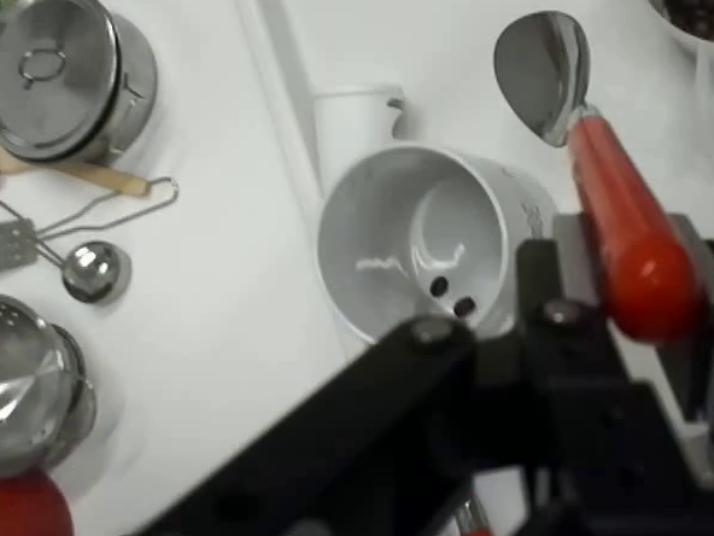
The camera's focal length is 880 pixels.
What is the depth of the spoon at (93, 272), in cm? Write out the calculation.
Physical span ≈ 3.8 cm
Edges: (62, 272), (129, 272)
Span in the image = 129 − 62 = 67 px
Distance = focal length × physical span / span in the image = 880 × 3.8 / 67 = 49.9 cm
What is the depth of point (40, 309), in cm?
53.0
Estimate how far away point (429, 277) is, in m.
0.434
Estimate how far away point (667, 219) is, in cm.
15.8
